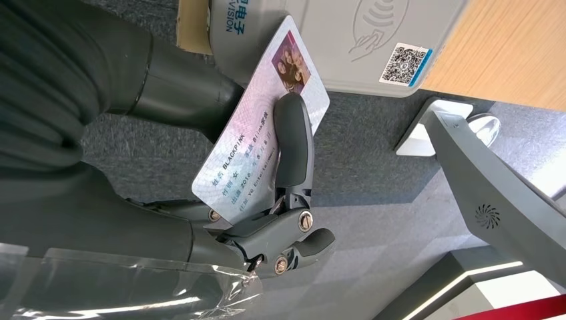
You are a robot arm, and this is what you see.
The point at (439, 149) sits 1.27 m from the camera.
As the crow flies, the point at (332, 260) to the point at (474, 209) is 1.23 m.
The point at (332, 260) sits 2.16 m from the camera.
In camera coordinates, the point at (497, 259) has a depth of 2.95 m.
